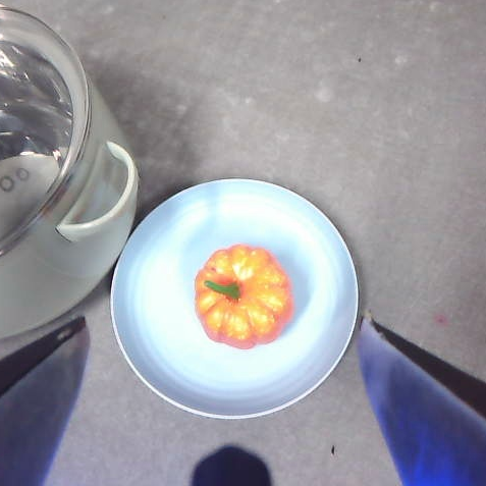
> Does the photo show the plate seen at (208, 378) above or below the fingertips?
In the photo, the plate seen at (208, 378) is below the fingertips.
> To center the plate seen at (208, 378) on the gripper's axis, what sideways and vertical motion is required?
Needs 0.01m left and 0.16m down to point at the plate seen at (208, 378).
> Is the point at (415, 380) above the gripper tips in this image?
No.
